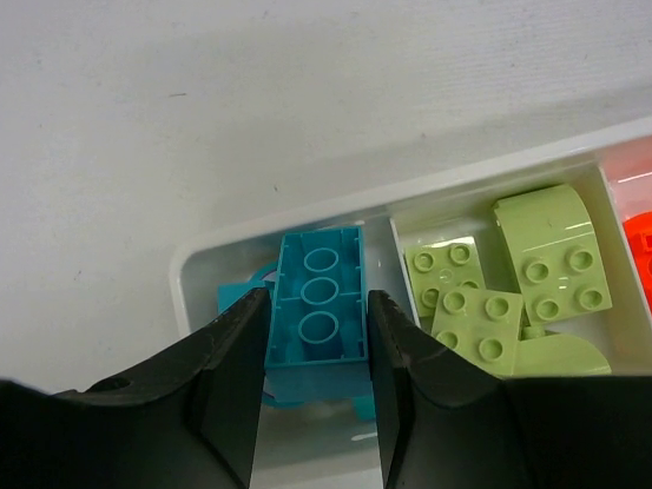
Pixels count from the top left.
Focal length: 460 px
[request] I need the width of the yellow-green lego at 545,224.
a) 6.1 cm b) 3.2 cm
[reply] b
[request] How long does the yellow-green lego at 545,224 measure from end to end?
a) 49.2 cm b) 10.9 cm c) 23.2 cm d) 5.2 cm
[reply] d
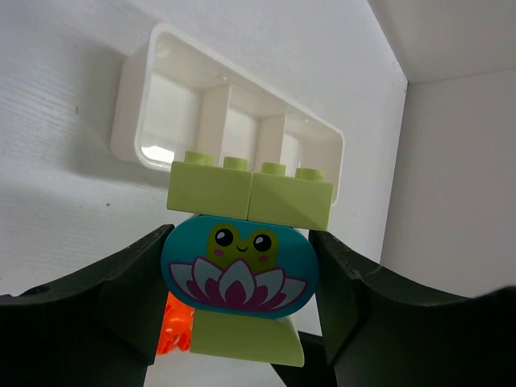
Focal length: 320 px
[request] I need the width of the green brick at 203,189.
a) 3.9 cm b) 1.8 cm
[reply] b
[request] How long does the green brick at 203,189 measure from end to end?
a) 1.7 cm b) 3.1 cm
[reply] b
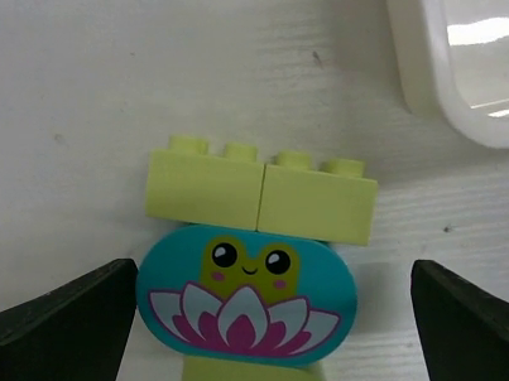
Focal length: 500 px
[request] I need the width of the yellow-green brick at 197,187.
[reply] 1.9 cm.
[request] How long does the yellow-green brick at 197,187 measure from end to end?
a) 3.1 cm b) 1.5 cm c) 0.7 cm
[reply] a
